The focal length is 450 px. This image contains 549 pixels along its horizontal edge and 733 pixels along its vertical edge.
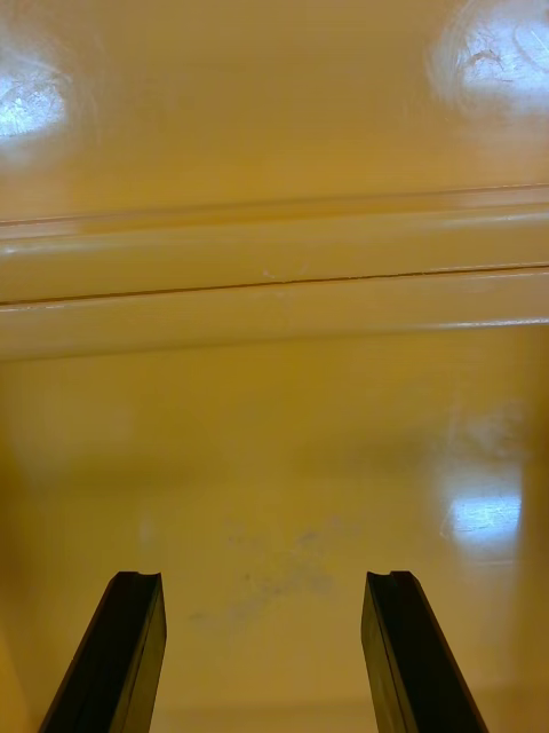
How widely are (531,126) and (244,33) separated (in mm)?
107

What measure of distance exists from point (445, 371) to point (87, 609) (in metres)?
0.212

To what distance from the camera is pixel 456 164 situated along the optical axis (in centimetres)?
16.5

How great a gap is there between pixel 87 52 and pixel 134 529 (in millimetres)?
195

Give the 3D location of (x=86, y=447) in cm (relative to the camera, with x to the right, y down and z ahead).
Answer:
(-7.9, 3.6, 20.0)

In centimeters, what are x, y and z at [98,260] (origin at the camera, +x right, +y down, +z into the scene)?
(-4.2, -2.7, 11.3)

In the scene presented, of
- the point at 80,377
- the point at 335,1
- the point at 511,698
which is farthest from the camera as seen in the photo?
the point at 511,698

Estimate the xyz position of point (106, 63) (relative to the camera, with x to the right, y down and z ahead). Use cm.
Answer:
(-5.4, -10.3, 15.2)

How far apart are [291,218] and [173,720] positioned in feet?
0.945

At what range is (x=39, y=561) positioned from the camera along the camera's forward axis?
220mm

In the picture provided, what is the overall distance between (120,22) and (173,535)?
20.7cm

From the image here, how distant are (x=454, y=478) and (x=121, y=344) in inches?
6.51

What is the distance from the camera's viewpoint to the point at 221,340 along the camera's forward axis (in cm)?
11.9

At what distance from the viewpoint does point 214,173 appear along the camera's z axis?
0.164 m

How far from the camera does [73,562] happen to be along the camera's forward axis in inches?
8.68

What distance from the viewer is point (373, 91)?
0.156 m

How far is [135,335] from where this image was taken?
0.389 ft

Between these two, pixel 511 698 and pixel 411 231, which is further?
pixel 511 698

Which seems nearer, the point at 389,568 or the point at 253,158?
the point at 253,158

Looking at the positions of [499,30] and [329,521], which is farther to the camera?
[329,521]

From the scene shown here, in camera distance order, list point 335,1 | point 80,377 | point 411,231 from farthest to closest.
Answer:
point 80,377, point 335,1, point 411,231

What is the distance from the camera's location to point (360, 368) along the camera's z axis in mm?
191

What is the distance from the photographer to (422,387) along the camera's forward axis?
0.194 m
